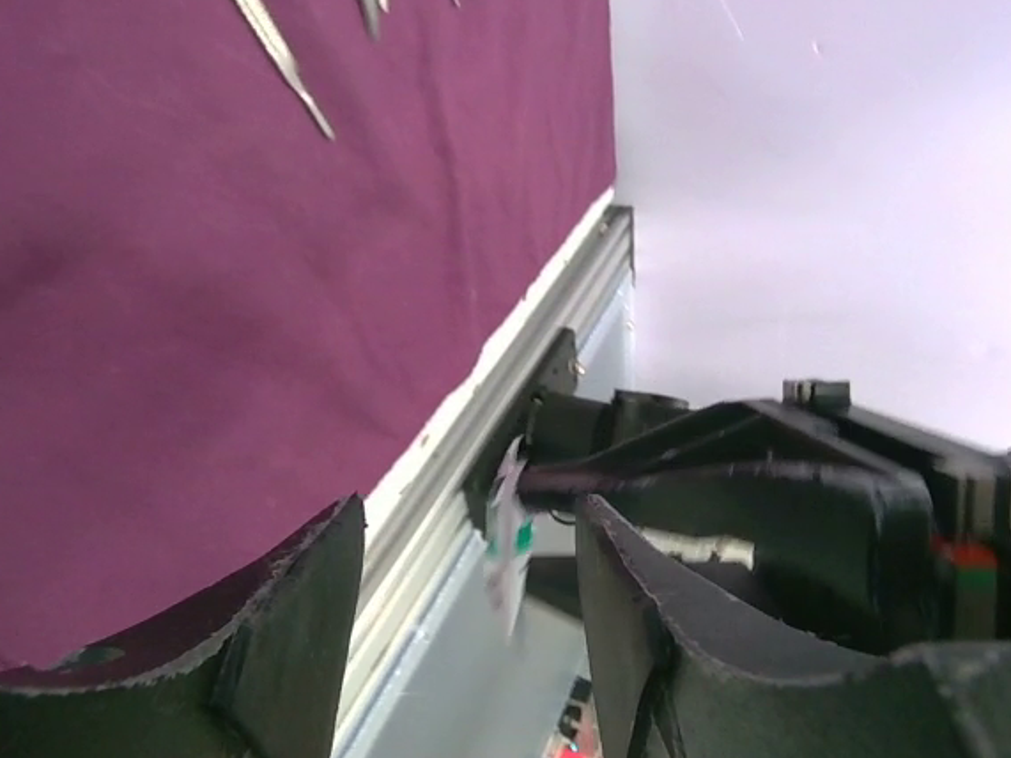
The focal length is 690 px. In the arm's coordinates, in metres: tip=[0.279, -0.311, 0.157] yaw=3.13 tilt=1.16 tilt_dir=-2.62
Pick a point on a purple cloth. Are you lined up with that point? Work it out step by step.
Purple cloth: at (204, 310)
Going straight down, the gripper lands at: (55, 390)
Offset right in the picture ≈ 0.059 m
Offset up in the picture ≈ 0.012 m
Picture right, in the arm's axes = (cos(yaw), sin(yaw)) = (cos(3.13), sin(3.13)) = (-1.000, 0.012)
Picture up, in the arm's axes = (-sin(yaw), cos(yaw)) = (-0.012, -1.000)
Move = offset right · picture right + offset up · picture up = 0.059 · (-1.000, 0.012) + 0.012 · (-0.012, -1.000) = (-0.059, -0.011) m
New position = tip + move = (0.279, -0.311) + (-0.059, -0.011) = (0.220, -0.322) m
Length of the move = √((-0.059)² + (-0.011)²) = 0.060 m
Lined up (within 0.02 m)? 0.060 ≥ 0.02, so no
